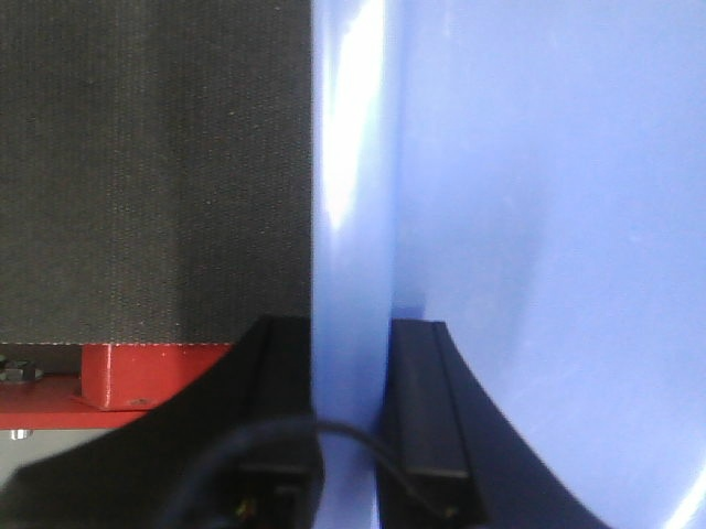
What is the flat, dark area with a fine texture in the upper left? It is a dark surface of woven-looking material, like a mat or belt.
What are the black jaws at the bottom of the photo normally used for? They are used for gripping and holding objects.
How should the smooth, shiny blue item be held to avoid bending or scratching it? Gently, by its edge
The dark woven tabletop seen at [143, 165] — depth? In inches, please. 9.1 inches
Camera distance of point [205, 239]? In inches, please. 9.4 inches
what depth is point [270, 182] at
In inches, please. 9.4 inches
